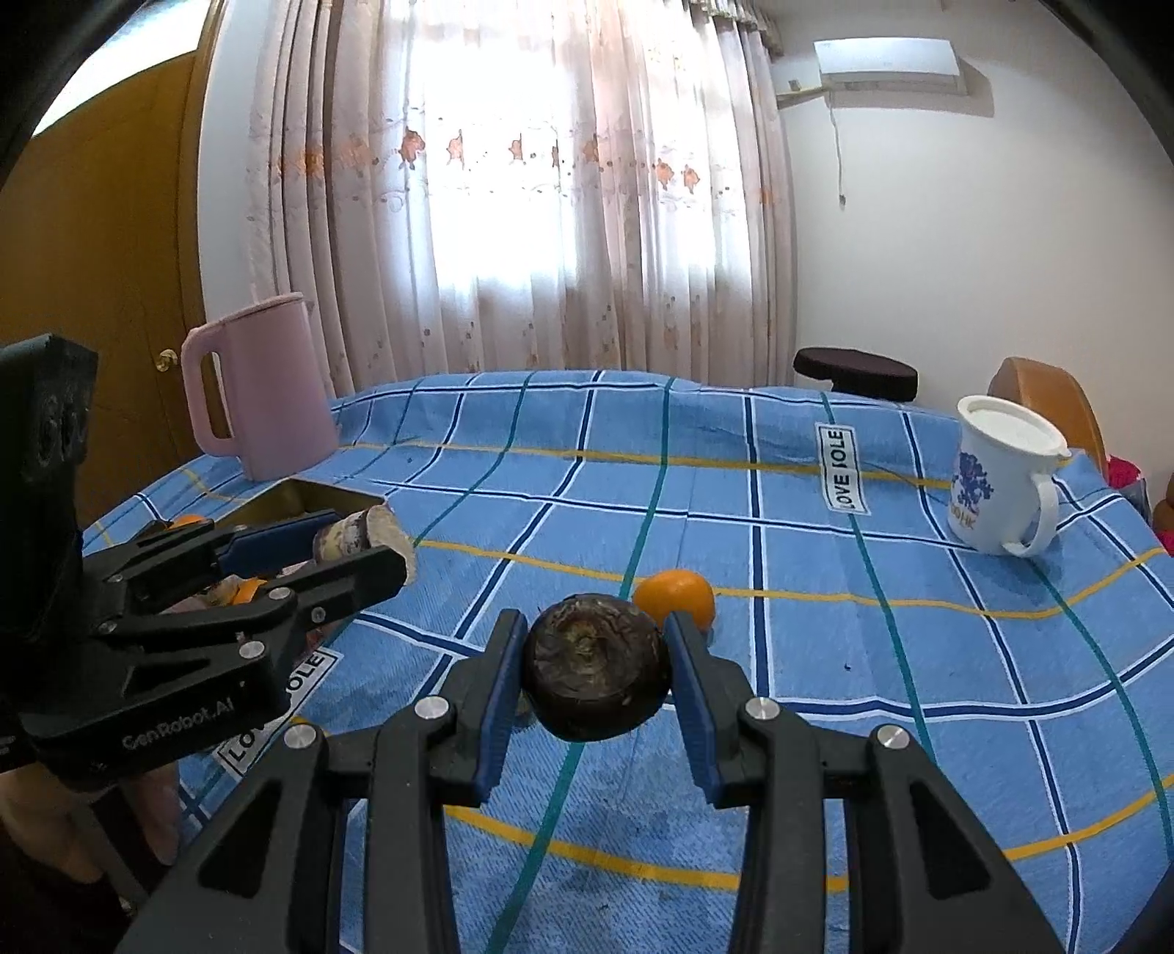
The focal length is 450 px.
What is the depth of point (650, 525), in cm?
30.9
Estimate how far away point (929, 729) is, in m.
0.137
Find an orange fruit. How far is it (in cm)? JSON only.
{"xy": [674, 591], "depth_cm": 21.0}
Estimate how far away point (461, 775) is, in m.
0.065
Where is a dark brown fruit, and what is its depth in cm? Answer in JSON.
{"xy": [596, 674], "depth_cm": 10.3}
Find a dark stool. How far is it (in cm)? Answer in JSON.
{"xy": [853, 372], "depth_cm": 163.1}
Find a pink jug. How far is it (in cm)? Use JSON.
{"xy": [275, 395], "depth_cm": 42.2}
